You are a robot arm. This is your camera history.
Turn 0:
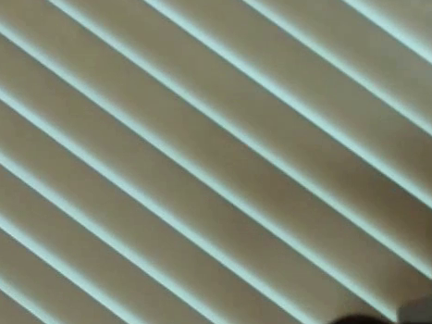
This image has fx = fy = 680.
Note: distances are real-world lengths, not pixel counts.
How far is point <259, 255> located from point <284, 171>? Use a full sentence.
In the real scene, point <259, 255> and point <284, 171> are separated by 0.030 metres, point to point.

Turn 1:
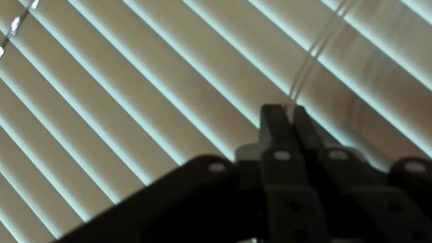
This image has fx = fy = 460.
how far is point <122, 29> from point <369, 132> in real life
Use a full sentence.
The direct distance between point <369, 132> and point <122, 29> works out to 0.121 metres.

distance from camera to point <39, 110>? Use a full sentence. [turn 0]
Seen from the camera, point <39, 110> lies at a depth of 0.254 metres.

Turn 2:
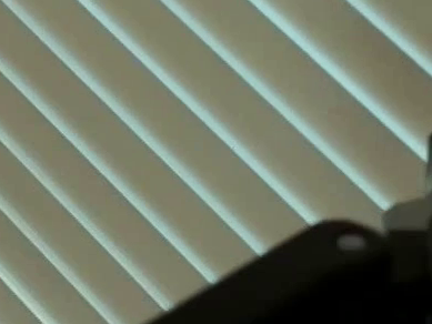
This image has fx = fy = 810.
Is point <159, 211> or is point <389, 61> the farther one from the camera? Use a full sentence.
Given point <159, 211> and point <389, 61>, the farther one from the lens is point <159, 211>.

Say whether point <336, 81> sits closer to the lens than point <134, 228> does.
yes

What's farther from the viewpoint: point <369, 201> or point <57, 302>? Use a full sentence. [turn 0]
From the camera's viewpoint, the farther of point <369, 201> and point <57, 302> is point <57, 302>.

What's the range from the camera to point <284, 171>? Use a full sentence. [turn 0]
Measured from the camera, point <284, 171> is 0.229 metres away.

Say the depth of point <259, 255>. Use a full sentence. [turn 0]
The range from the camera to point <259, 255> is 0.233 metres.

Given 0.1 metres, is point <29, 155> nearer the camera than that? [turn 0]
no

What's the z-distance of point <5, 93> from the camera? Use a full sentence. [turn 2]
Point <5, 93> sits 0.282 metres from the camera.

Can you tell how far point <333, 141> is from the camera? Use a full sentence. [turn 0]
The distance between the lens and point <333, 141> is 0.223 metres.

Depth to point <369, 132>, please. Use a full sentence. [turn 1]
The distance between the lens and point <369, 132> is 0.192 metres.

